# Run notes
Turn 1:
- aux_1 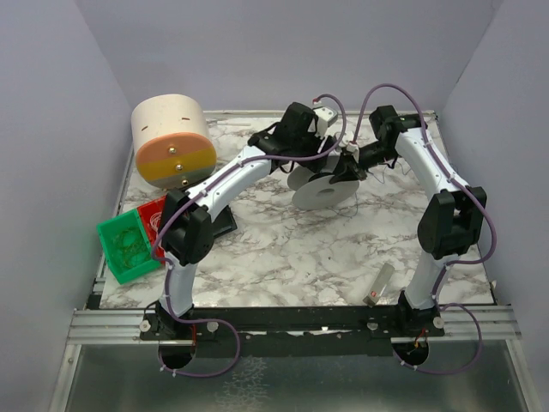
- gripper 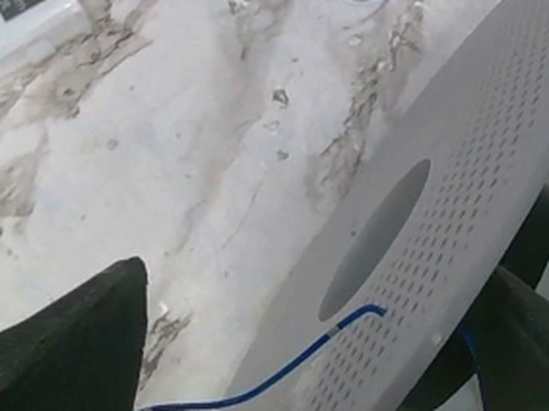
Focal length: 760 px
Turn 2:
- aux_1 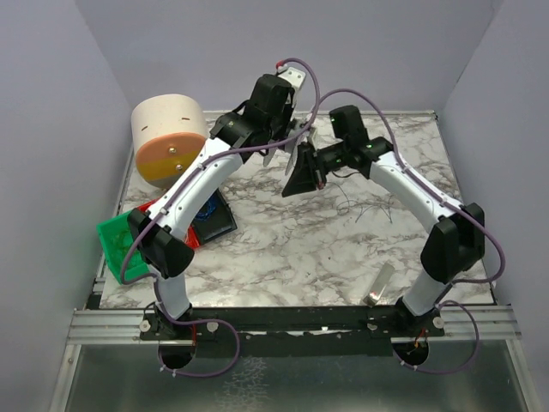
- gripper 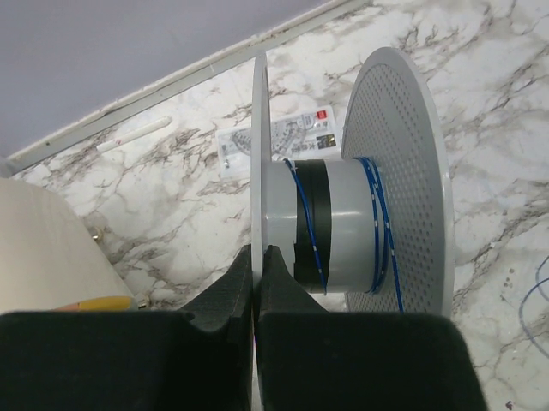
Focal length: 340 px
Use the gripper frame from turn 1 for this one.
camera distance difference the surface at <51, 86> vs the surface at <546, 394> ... 10 in.
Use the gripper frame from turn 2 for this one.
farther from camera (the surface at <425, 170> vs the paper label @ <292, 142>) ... The paper label @ <292, 142>.
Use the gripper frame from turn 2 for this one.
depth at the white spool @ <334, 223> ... 7 in.
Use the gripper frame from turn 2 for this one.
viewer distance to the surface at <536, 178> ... 17 in.
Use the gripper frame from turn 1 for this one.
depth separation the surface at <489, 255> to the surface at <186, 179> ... 8 in.
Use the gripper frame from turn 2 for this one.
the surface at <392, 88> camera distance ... 6 in.
